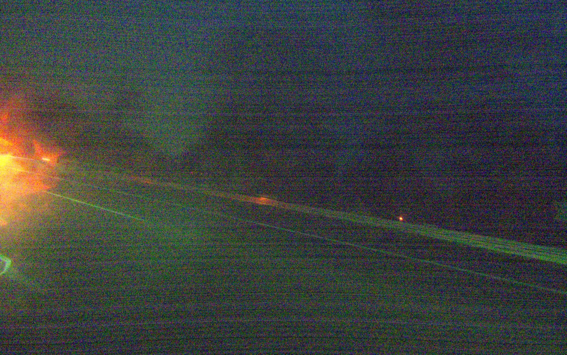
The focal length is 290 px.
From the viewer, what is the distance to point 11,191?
10.1 m

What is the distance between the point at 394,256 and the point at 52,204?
33.6 feet

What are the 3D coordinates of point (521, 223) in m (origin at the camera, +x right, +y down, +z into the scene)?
(27.01, 4.20, 33.19)

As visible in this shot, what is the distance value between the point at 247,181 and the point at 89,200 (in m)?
15.0

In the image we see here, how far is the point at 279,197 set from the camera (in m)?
14.5

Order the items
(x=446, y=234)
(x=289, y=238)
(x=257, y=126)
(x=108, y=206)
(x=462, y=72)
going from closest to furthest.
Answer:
(x=462, y=72)
(x=289, y=238)
(x=108, y=206)
(x=446, y=234)
(x=257, y=126)

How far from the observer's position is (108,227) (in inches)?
269

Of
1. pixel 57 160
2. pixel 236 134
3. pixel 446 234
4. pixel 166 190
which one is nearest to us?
pixel 446 234

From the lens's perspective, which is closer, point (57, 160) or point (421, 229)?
point (421, 229)

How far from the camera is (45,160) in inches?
1102

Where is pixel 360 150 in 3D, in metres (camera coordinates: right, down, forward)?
(5.54, -2.45, 21.38)

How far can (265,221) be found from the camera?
1111cm

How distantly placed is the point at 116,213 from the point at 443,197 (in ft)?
49.8

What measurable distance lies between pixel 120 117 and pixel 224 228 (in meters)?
46.5

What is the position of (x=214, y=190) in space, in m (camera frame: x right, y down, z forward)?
(-4.06, 0.25, 16.94)

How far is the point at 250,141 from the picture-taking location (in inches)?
932

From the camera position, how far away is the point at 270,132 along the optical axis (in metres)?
24.4

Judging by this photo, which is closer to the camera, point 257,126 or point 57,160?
point 257,126

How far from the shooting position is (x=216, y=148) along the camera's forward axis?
73632 mm

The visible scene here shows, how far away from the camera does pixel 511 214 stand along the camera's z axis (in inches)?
1353

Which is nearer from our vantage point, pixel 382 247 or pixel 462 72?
pixel 462 72

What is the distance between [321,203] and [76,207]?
9.23 meters

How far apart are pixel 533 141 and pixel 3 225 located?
61.8ft
